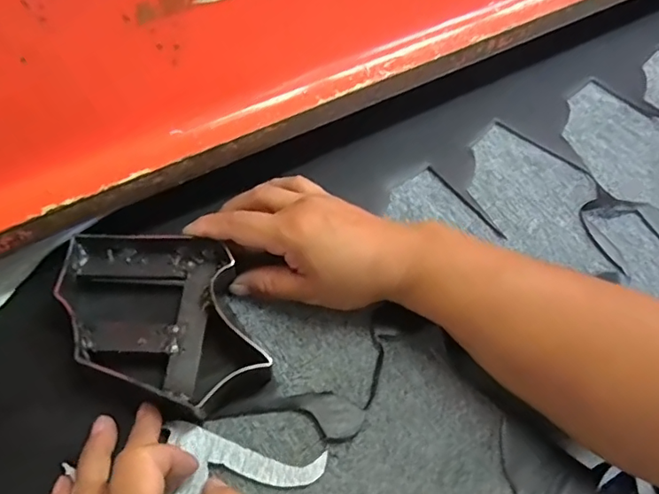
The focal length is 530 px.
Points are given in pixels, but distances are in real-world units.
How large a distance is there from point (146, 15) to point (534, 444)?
33.8 cm

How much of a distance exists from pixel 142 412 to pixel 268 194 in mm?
161

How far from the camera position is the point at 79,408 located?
1.046ft

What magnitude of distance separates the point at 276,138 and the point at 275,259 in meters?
0.09

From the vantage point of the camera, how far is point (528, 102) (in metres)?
0.47

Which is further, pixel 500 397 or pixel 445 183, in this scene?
pixel 445 183

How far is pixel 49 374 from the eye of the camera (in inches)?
12.85

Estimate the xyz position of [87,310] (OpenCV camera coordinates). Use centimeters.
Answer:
(-15.4, 4.0, 33.8)

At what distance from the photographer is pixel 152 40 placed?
0.30 meters

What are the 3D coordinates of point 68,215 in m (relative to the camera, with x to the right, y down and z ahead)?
(-0.163, -0.020, 0.332)

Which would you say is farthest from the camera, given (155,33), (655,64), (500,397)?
(655,64)

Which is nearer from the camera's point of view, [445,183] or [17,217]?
[17,217]

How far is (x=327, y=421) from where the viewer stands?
0.33 m

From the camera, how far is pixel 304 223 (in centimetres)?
32.9

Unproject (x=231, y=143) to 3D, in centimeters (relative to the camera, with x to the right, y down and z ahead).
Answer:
(-6.7, -7.0, 36.2)

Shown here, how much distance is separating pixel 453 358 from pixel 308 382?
98mm

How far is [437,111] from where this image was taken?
1.627 ft

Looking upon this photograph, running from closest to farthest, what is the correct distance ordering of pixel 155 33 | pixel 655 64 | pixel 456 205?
pixel 155 33
pixel 456 205
pixel 655 64

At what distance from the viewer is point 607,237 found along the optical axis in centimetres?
41.0

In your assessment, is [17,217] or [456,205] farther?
[456,205]

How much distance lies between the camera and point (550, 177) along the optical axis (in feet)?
1.44

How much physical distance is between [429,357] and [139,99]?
24.4 cm

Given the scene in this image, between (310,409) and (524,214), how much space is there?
22.7 cm
